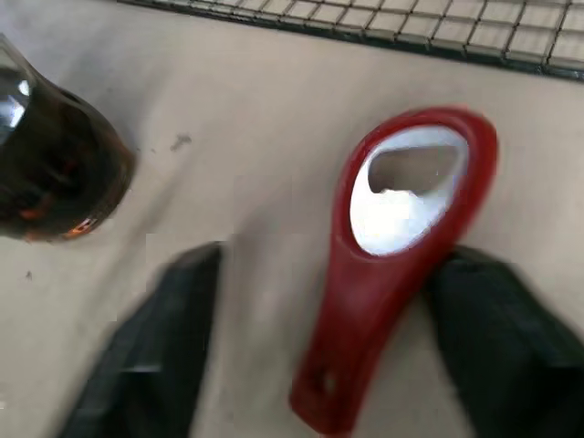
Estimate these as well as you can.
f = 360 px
Compute the depth of the surface at 63,221 in camera coordinates. No need to be exact. Answer: 12 cm
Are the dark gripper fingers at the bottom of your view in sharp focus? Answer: No, they're blurry.
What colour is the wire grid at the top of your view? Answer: The wire grid is dark, close to black.
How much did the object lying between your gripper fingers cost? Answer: Can't tell from a photo.
